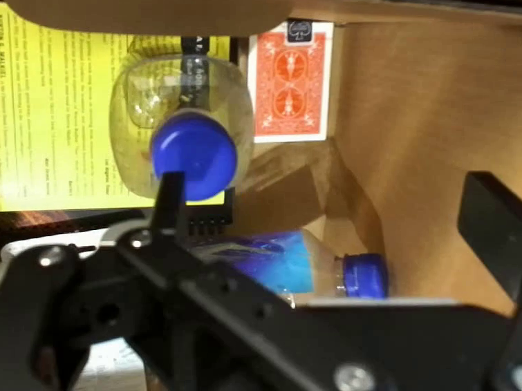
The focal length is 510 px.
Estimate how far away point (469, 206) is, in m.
0.156
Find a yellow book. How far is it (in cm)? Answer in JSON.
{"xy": [3, 79], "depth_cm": 32.5}
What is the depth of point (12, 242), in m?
0.367
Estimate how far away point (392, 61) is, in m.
0.329
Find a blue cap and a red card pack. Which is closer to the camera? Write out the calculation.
Blue cap: at (191, 144), depth ≈ 17.9 cm
Red card pack: at (289, 51), depth ≈ 38.4 cm
Compare the depths: 17.9 < 38.4
Closer to the camera: blue cap
